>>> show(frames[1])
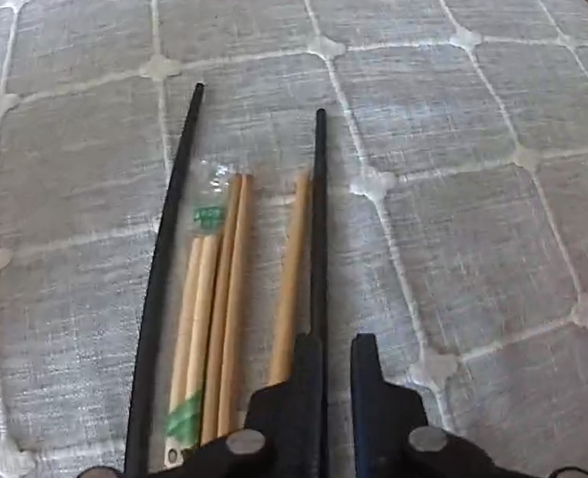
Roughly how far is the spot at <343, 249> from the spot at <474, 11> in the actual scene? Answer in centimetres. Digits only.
16
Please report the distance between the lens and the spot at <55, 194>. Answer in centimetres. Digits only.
16
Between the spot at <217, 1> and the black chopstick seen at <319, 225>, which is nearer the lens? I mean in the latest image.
black chopstick seen at <319, 225>
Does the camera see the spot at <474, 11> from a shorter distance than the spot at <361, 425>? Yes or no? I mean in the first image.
no
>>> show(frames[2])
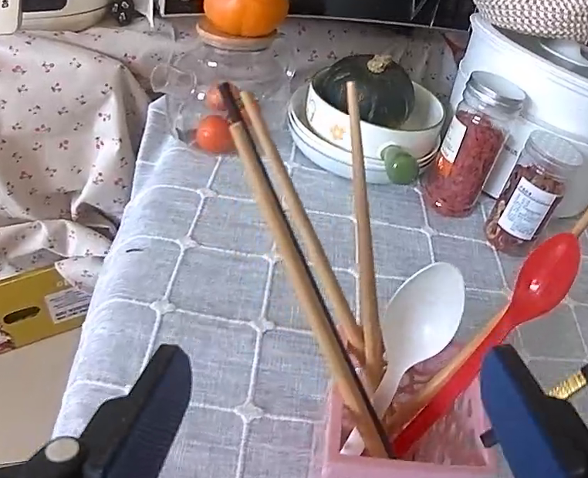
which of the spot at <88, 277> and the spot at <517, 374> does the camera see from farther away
spot at <88, 277>
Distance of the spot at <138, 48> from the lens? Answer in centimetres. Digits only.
51
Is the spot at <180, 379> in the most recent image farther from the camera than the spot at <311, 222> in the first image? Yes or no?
no
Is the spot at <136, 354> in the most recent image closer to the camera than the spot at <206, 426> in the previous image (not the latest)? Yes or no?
no
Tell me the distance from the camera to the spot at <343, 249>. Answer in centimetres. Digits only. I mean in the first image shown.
16
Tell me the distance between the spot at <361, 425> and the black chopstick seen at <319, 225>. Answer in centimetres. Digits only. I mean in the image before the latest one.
9
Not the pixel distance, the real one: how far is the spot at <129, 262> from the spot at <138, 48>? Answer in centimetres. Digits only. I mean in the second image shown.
28
